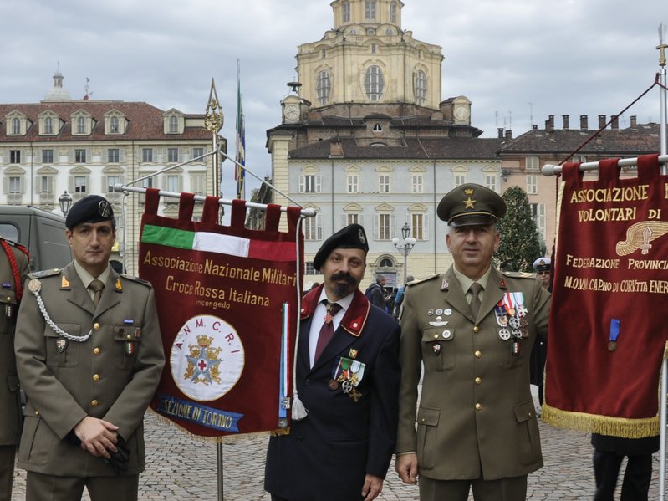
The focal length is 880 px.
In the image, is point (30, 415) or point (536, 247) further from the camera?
point (536, 247)

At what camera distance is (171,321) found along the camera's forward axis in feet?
14.3

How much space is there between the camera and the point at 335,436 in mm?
4123

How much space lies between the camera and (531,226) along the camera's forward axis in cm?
5570

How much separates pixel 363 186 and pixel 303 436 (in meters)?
67.4

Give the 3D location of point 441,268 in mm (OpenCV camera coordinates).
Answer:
(8767, 1521, 72982)

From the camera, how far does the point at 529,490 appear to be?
25.7ft

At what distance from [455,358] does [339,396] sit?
1.93ft

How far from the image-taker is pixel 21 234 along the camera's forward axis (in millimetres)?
12255

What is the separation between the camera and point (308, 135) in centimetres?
7649

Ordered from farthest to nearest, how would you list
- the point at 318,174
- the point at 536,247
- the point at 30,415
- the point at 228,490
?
1. the point at 318,174
2. the point at 536,247
3. the point at 228,490
4. the point at 30,415

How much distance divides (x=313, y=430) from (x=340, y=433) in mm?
129

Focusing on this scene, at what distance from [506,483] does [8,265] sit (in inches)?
104

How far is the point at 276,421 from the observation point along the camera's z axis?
4.20 metres

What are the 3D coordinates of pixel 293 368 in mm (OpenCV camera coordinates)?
(-194, 569, 4186)

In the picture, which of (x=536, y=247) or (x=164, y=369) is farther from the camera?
(x=536, y=247)

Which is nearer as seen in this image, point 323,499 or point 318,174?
point 323,499

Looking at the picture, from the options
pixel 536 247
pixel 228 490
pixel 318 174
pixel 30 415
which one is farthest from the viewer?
pixel 318 174

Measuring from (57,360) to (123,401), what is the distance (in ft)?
1.21

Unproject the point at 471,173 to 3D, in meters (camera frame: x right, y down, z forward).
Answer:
(10.97, -6.09, 72.03)

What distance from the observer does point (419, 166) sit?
71612 mm

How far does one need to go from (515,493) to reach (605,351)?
0.80 meters

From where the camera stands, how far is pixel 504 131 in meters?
78.9
